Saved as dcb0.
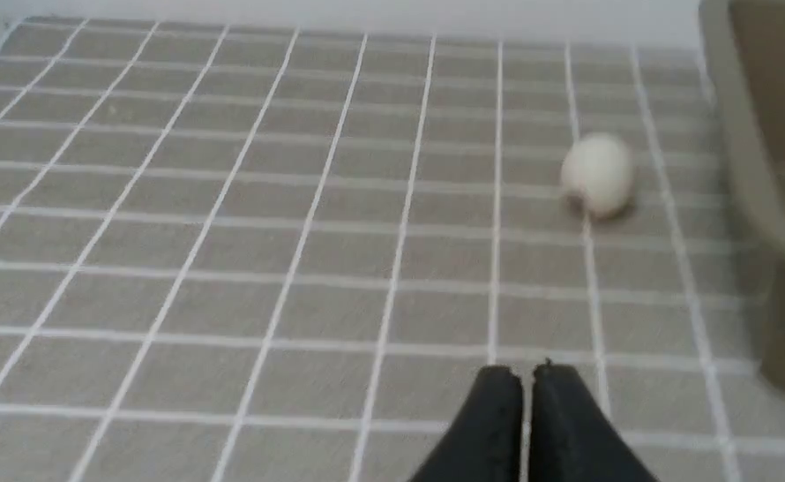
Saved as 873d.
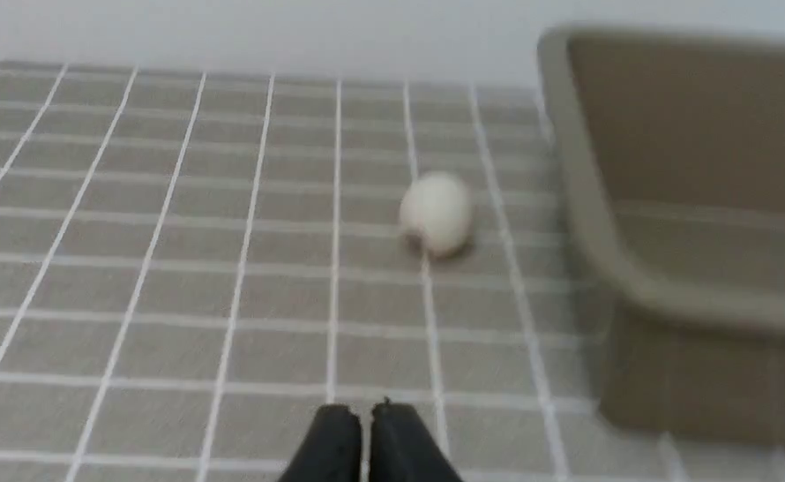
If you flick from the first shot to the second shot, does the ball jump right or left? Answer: Left
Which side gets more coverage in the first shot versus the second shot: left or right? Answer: Left
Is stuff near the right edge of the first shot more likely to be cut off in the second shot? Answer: No
